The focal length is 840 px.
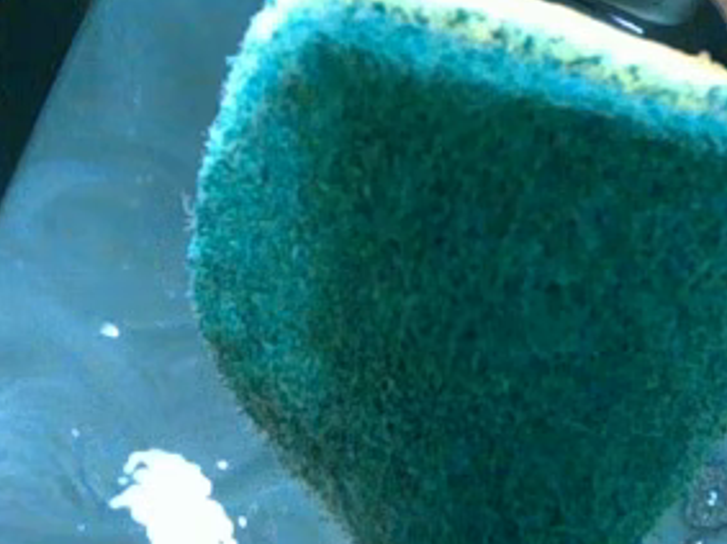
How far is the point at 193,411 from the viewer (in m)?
0.270

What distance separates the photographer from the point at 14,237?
26.6 cm

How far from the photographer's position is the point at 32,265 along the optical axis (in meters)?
0.266

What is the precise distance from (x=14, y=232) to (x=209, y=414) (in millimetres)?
80

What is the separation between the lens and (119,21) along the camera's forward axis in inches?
10.17

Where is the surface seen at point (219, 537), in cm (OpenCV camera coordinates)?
(-4.4, 8.3, 27.5)

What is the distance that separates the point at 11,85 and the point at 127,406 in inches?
3.92

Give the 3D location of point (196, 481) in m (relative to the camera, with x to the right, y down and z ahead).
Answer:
(-0.051, 0.065, 0.273)

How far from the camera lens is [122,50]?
0.259 m

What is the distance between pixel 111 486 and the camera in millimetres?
274

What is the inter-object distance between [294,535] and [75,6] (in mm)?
173

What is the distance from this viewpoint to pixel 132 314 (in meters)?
0.268

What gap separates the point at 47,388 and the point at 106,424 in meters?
0.021

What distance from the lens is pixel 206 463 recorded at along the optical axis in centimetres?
27.2

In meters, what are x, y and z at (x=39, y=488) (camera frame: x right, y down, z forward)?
(-0.097, 0.066, 0.274)

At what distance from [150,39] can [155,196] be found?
1.84 inches

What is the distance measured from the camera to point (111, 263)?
10.47 inches
